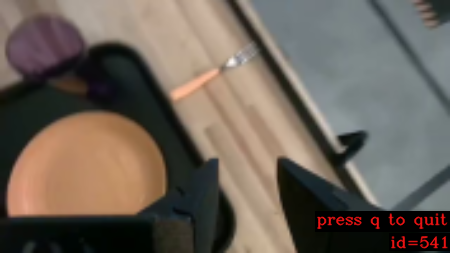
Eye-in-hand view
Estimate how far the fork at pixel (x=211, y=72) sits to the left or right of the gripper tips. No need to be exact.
left 5 centimeters

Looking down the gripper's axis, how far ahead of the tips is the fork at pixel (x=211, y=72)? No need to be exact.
38 centimeters

